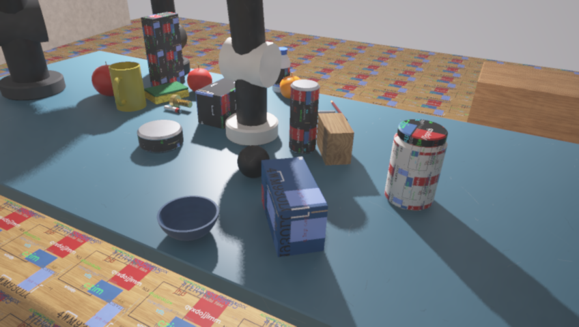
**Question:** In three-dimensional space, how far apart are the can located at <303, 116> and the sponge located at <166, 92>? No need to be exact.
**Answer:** That's roughly 42 cm.

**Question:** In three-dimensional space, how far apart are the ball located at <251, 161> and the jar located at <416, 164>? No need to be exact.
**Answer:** That's roughly 26 cm.

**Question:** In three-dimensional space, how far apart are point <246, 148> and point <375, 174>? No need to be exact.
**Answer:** That's roughly 24 cm.

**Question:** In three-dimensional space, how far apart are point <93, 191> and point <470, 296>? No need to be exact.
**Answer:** That's roughly 57 cm.

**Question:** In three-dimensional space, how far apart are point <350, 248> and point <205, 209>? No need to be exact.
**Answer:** That's roughly 21 cm.

